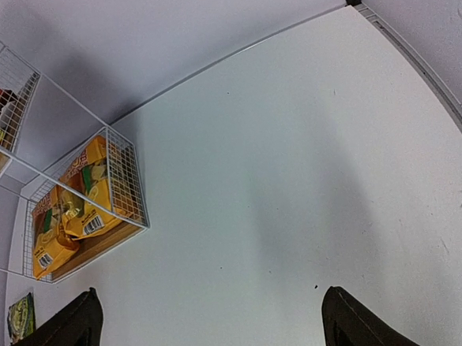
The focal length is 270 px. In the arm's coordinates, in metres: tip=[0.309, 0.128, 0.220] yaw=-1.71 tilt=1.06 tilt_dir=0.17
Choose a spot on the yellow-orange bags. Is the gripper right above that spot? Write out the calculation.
Yellow-orange bags: at (71, 206)
Spot straight below the gripper: (308, 303)
Gap right in the image ~ -0.361 m
Gap up in the image ~ 0.163 m
Image right, in the arm's axes = (cos(yaw), sin(yaw)) = (cos(-1.71), sin(-1.71)) = (-0.139, -0.990)
Image up, in the arm's axes = (-sin(yaw), cos(yaw)) = (0.990, -0.139)
Move = gap right * image right + gap up * image up = -0.361 * (-0.139, -0.990) + 0.163 * (0.990, -0.139) = (0.212, 0.335) m
Goal = tip + move = (0.309, 0.128) + (0.212, 0.335) = (0.521, 0.463) m
Length of the move = sqrt(0.212**2 + 0.335**2) = 0.396 m
Lined up (within 0.02 m)? 0.396 >= 0.02, so no
